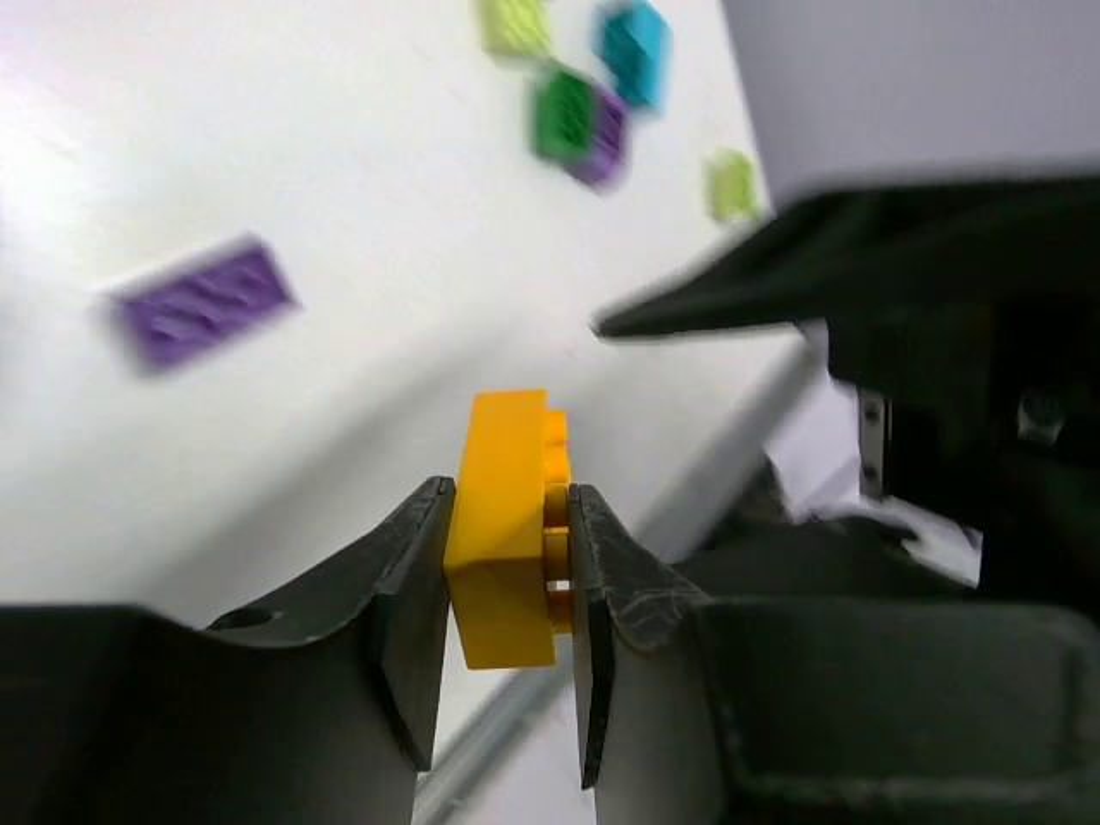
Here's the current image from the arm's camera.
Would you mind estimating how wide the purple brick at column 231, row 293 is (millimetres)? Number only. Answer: 30
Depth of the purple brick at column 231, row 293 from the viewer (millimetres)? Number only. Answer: 272
